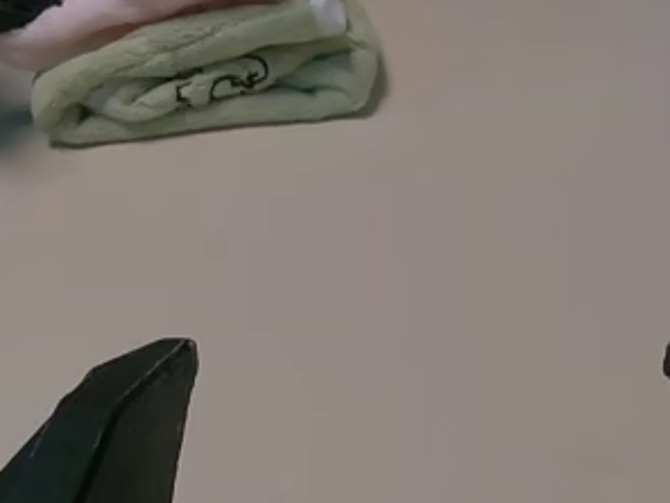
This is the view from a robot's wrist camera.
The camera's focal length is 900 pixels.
gripper aperture needed for the green towel?
6.1 cm wide.
Give me a length estimate for the green towel.
Roughly 19.0 cm at its longest.
What's the distance from my viewpoint to the green towel?
Approximately 49.7 cm.
